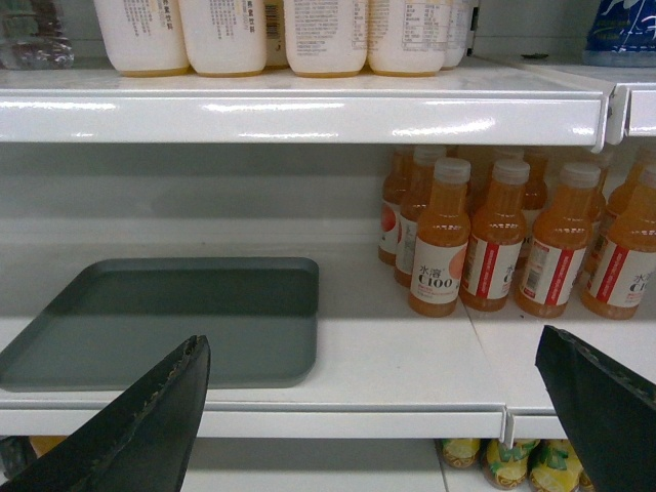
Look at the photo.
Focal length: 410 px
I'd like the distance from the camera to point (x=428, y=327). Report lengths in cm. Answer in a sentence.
Point (x=428, y=327) sits about 51.4 cm away.

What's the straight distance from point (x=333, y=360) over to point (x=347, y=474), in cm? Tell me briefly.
Around 28.5 cm.

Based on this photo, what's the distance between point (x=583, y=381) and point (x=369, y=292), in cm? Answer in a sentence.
It's about 49.5 cm.

